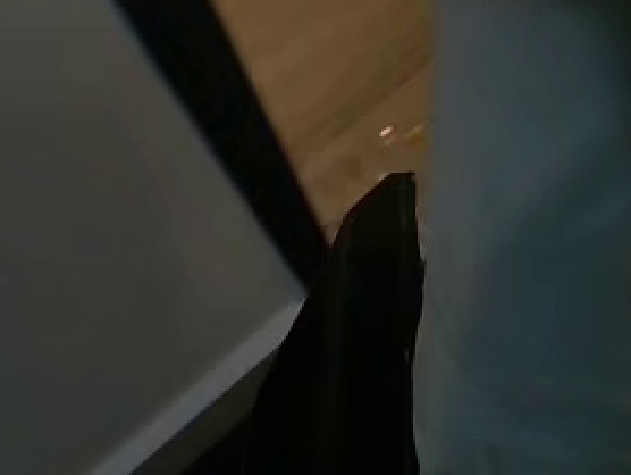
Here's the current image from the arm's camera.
The distance from the camera to the surface at (x=389, y=382) comes out to 8 cm.
The camera depth at the surface at (x=455, y=326) is 6 cm.
Seen from the camera, the surface at (x=418, y=442) lies at a depth of 7 cm.
The surface at (x=532, y=376) and the surface at (x=389, y=382) are 2 cm apart.
